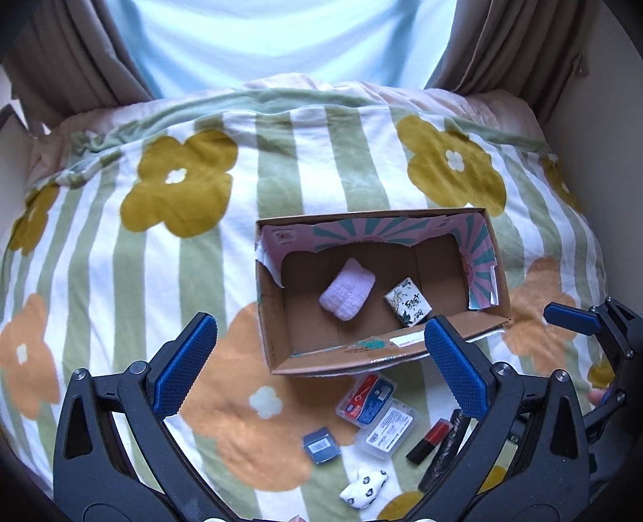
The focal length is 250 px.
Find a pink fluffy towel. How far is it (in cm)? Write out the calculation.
Location: (349, 290)
Opposite edges: (332, 312), (365, 269)
Apparent span = √((365 − 332)² + (312 − 269)²) = 54 px
True span ≈ 7.6 cm
Distance = focal length × true span / apparent span = 250 × 7.6 / 54 = 35.2 cm
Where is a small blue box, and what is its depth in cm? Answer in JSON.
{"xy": [320, 445], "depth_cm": 25.2}
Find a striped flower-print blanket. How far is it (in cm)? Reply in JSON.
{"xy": [139, 238], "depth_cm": 34.3}
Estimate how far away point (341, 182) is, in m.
0.398
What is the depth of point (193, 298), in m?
0.322
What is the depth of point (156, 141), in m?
0.451
